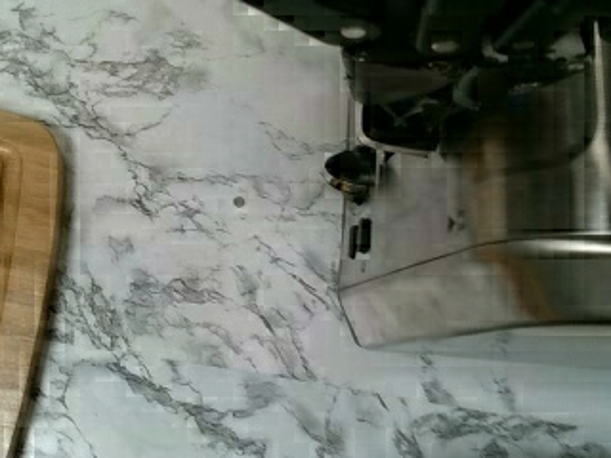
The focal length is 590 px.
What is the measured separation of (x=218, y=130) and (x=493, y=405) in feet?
0.700

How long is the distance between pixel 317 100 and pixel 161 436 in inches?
7.77

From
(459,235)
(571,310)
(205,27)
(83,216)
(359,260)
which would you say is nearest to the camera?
(571,310)

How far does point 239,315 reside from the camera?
0.305 meters

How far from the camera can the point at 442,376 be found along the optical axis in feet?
1.056

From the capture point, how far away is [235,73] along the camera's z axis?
0.332m

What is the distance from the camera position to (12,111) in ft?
0.983

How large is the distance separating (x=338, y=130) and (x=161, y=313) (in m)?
0.141

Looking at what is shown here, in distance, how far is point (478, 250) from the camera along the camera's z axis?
17.6cm

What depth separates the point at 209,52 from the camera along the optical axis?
33.0cm

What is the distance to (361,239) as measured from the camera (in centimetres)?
26.6

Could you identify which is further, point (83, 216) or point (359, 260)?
point (83, 216)

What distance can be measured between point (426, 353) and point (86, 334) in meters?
0.176

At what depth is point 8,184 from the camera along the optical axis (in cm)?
27.6

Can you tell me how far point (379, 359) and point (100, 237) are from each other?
15.8 centimetres

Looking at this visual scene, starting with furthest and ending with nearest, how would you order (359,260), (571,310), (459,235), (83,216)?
(83,216)
(359,260)
(459,235)
(571,310)

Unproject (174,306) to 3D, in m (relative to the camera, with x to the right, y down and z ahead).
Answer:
(-0.066, 0.039, 0.299)

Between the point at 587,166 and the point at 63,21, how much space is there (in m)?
0.274

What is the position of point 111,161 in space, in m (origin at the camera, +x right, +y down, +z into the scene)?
(-0.100, -0.035, 0.306)

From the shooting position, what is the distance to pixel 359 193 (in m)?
0.274

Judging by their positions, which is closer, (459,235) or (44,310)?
(459,235)

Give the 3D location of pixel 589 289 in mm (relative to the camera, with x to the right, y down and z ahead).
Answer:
(76, 16, 158)

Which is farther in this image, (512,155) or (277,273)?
(277,273)
